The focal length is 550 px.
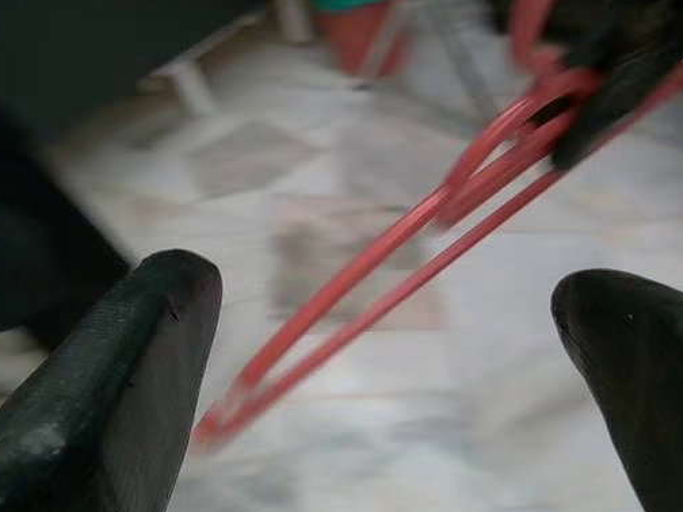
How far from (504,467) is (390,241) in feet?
2.244

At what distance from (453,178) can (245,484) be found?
2.483ft

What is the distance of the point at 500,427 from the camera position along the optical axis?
84.0 centimetres

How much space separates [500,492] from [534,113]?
2.302 feet

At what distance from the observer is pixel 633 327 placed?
0.078 m

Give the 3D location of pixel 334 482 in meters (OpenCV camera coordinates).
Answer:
(-0.011, 0.344, 0.838)

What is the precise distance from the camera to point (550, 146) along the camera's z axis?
263 millimetres

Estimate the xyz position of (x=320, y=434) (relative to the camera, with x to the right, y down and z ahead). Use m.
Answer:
(-0.033, 0.284, 0.881)

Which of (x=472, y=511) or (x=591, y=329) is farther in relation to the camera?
(x=472, y=511)

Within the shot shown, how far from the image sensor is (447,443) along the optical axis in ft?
2.754

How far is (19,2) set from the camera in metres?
0.971

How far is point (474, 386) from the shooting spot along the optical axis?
88.1 centimetres

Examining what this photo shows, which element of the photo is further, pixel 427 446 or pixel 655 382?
pixel 427 446

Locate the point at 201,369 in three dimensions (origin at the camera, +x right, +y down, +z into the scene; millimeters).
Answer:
(-24, 20, 97)

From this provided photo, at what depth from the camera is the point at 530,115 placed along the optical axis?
24.3 cm

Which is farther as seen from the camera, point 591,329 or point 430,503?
point 430,503

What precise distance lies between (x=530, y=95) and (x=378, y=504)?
0.724 metres

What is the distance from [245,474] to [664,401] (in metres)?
0.882

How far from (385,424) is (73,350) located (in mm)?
853

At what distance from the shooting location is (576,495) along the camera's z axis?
0.780m

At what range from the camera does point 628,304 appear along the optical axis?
0.264 feet
